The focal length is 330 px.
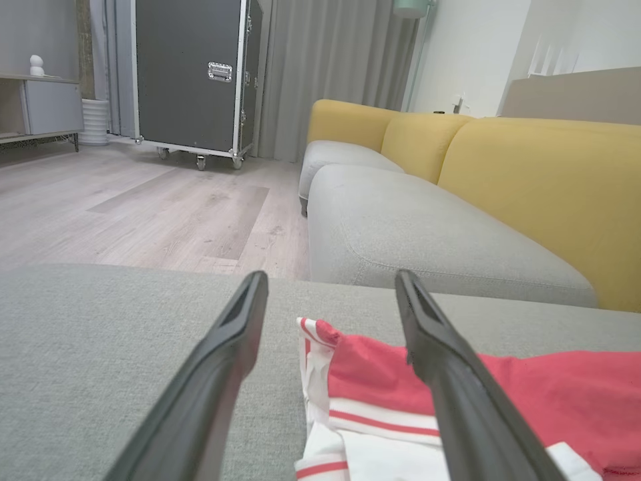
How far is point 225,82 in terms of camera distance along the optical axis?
2255mm

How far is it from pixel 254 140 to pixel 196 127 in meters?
1.088

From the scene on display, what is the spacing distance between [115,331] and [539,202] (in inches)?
40.94

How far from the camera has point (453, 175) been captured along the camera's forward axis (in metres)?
1.461

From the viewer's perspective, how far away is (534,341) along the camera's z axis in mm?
331

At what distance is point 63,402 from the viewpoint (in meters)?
0.193

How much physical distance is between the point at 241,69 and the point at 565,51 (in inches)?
74.00

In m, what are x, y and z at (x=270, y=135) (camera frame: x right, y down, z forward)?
(-0.517, -1.074, 3.417)

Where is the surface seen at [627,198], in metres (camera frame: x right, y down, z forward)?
(0.658, -0.092, 0.664)

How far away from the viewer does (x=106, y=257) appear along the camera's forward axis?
1082mm

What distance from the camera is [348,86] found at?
329.4cm

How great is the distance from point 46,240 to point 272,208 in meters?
1.034

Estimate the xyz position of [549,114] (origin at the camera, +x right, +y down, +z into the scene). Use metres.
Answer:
(0.971, -0.535, 1.353)

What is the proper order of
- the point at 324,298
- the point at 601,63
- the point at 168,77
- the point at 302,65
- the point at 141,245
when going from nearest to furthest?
the point at 324,298 → the point at 141,245 → the point at 601,63 → the point at 168,77 → the point at 302,65

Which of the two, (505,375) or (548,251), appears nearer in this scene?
(505,375)

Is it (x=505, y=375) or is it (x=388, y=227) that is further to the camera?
(x=388, y=227)

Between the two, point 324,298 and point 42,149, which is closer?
point 324,298

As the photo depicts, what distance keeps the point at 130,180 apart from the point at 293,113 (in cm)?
187.0

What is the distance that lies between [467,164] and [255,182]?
148.1cm

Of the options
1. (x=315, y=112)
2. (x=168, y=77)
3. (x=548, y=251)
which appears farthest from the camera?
(x=315, y=112)

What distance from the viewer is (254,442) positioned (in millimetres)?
185

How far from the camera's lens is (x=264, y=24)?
3.067 metres

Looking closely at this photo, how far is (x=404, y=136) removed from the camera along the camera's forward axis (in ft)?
7.057
